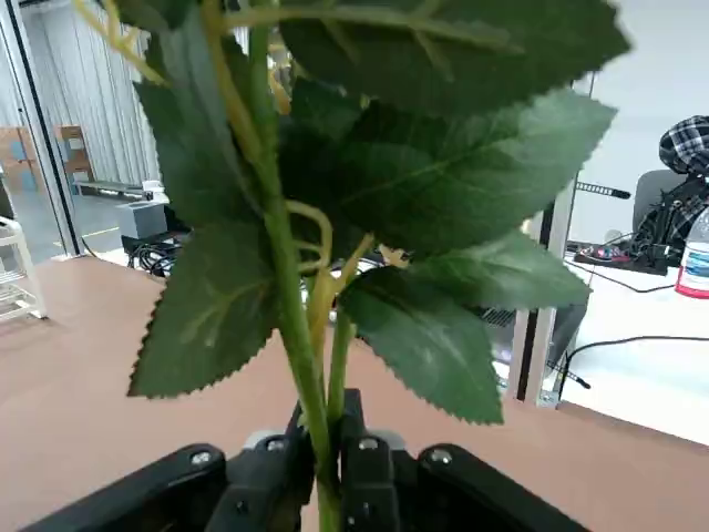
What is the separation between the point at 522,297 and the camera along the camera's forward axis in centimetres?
10.0

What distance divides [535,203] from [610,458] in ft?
1.638

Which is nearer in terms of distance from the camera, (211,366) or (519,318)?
(211,366)

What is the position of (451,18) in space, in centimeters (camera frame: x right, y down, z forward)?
(1.5, -4.1, 6.9)

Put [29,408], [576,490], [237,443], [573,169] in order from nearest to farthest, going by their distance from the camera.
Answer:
[573,169], [576,490], [237,443], [29,408]

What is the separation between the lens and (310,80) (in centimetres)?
8.3

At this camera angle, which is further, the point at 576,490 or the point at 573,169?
the point at 576,490

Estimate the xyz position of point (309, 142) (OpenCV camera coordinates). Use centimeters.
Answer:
(-1.0, -2.8, 9.3)

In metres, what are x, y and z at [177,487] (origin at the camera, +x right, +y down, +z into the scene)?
(-0.039, 0.047, 0.093)

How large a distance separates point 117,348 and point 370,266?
28.01 inches

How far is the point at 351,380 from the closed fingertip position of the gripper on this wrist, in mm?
465

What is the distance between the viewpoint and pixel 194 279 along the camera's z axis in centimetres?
8.2

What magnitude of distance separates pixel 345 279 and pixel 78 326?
0.841 meters

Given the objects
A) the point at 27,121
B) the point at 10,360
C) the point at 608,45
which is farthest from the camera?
the point at 27,121

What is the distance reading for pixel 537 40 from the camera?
0.066 meters

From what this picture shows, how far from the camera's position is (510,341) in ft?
2.121

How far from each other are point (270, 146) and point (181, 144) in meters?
0.018

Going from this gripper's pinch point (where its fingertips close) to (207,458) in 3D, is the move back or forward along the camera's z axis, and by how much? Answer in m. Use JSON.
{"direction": "back", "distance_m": 0.053}

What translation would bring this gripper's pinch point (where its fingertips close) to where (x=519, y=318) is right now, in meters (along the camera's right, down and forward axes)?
(0.204, 0.005, 0.361)

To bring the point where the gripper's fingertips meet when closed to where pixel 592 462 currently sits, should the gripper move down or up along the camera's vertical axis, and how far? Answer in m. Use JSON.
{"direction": "down", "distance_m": 0.155}

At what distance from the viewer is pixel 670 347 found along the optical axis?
687 mm

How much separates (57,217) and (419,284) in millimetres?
1310

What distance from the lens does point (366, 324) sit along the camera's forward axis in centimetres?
10.2

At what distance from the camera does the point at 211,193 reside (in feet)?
0.293

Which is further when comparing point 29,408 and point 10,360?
point 10,360

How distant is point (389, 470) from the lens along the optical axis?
9.7 cm
